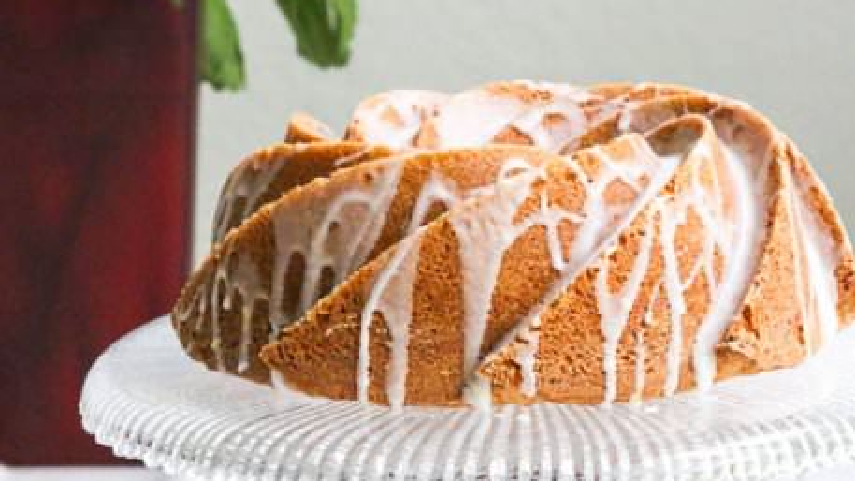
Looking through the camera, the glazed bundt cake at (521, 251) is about 1145 millimetres away.
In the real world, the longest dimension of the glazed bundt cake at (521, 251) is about 230 millimetres.
